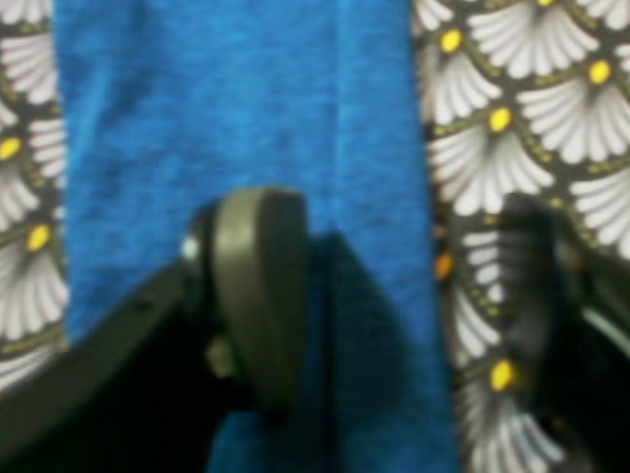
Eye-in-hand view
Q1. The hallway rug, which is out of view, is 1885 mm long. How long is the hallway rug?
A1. 1885 mm

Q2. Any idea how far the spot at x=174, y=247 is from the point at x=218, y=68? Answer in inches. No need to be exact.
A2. Around 2 inches.

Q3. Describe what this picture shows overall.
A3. A piece of blue cloth lies on a dark patterned fabric with white fan shapes and yellow dots. Two dark, blurry gripper fingers reach in from the bottom of the view. The whole image is somewhat out of focus.

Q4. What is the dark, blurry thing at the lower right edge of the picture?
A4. It looks like one of the gripper's fingers.

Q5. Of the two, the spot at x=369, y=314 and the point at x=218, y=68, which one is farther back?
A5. The point at x=218, y=68.

